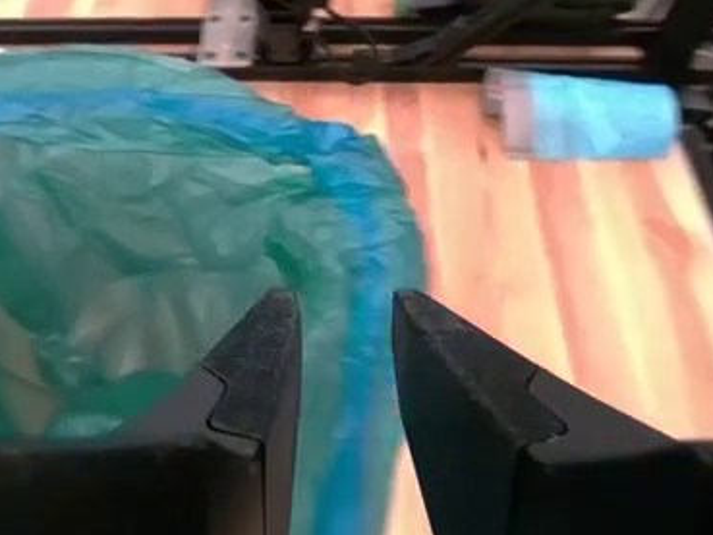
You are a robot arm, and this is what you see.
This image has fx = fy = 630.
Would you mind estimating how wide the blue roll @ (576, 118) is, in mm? 75 millimeters.
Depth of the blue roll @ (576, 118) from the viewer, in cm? 54.9 centimeters.
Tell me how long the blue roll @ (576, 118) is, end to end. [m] 0.160 meters.
